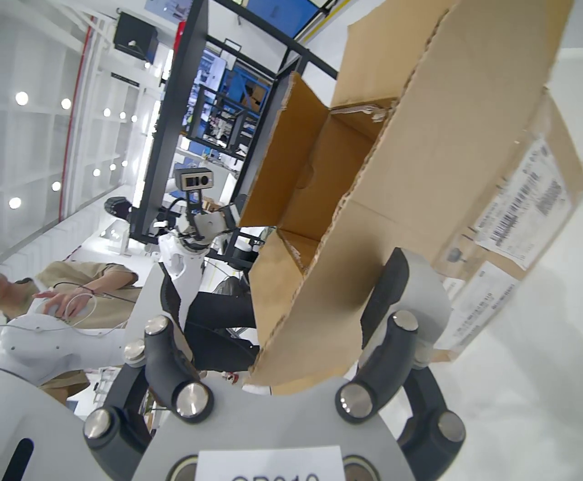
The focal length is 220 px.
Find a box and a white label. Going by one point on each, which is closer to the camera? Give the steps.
Box: at (373, 207), depth ~ 11.0 cm
White label: at (306, 463), depth ~ 4.6 cm
Comparison: 4.6 < 11.0
Answer: white label
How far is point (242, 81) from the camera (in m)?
2.532
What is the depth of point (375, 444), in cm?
5.0
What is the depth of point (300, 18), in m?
2.665
